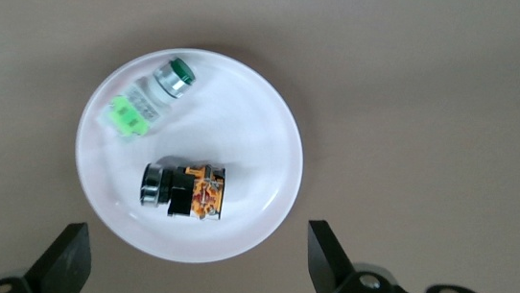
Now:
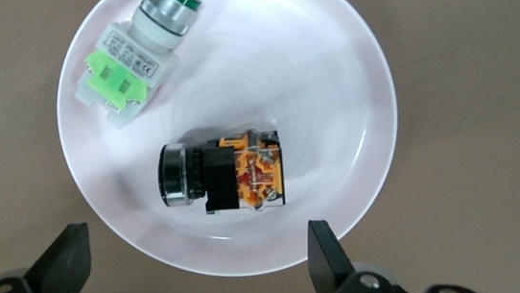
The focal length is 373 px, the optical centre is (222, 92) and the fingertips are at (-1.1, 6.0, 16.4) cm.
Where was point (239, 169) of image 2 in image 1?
[195, 191]
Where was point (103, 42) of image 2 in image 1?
[125, 92]
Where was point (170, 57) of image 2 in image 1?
[166, 108]
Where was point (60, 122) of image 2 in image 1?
[79, 132]
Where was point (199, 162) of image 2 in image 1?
[169, 180]
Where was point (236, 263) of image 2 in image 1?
[177, 252]
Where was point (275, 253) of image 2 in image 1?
[205, 250]
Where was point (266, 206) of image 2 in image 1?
[207, 218]
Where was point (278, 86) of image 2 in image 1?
[232, 141]
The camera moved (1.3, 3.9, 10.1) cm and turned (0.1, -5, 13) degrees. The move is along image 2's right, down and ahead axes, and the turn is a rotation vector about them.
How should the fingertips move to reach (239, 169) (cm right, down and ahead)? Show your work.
Match in image 1: (195, 191)
Lens distortion: small
Corrected for the turn = (195, 191) rotated by (-0.1, 5, -13) degrees = (250, 192)
Shift in y = 192 − 169 = 23 px
Pixels from centre = 192 − 92 = 100 px
Depth = (focal length × move down − pixels from centre × move ahead) ÷ shift = (373 × 3.9 − 100 × 10.1) ÷ 23 = (1454.7 − 1010) ÷ 23 = 444.7 ÷ 23 = 19.3 cm
Right of the camera = (x − centre x) × depth ÷ focal length = (239 − 222) × 19.3 ÷ 373 = 0.9 cm
Down from the camera = (y − centre y) × depth ÷ focal length = (169 − 92) × 19.3 ÷ 373 = 4.0 cm
From the fingertips = (right, down, depth) − fingertips = (0.9, 4.0, 19.3) − (-1.1, 6.0, 16.4) = (2.0, -2.0, 2.9) cm
Would closing now pinch that exact spot? no
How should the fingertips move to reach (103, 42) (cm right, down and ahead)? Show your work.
Match in image 1: (125, 92)
Lens distortion: small
Corrected for the turn = (125, 92) rotated by (-0.1, 5, -13) degrees = (161, 110)
Shift in y = 110 − 42 = 68 px
Pixels from centre = 110 − 92 = 18 px
Depth = (focal length × move down − pixels from centre × move ahead) ÷ shift = (373 × 3.9 − 18 × 10.1) ÷ 68 = (1454.7 − 181.8) ÷ 68 = 1272.9 ÷ 68 = 18.7 cm
Right of the camera = (x − centre x) × depth ÷ focal length = (103 − 222) × 18.7 ÷ 373 = -6.0 cm
Down from the camera = (y − centre y) × depth ÷ focal length = (42 − 92) × 18.7 ÷ 373 = -2.5 cm
From the fingertips = (right, down, depth) − fingertips = (-6.0, -2.5, 18.7) − (-1.1, 6.0, 16.4) = (-4.9, -8.5, 2.3) cm
Would closing now pinch that exact spot? no
